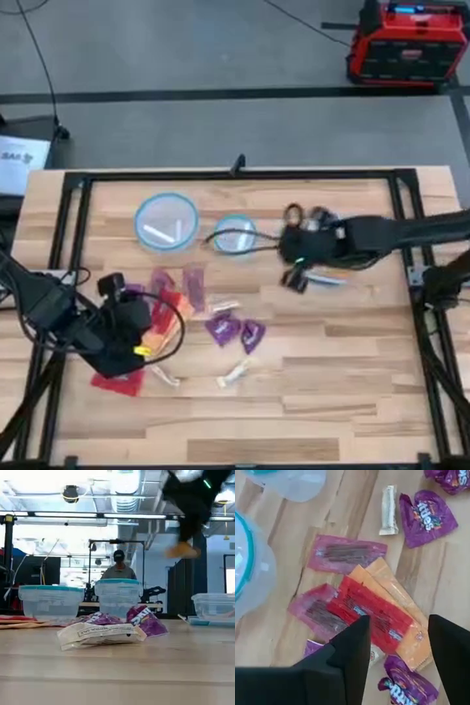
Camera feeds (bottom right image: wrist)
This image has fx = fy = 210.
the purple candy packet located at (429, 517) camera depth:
288 millimetres
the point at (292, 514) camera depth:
367 millimetres
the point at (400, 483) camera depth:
318 millimetres
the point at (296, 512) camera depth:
365 millimetres
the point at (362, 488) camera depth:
336 millimetres
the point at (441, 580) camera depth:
271 millimetres
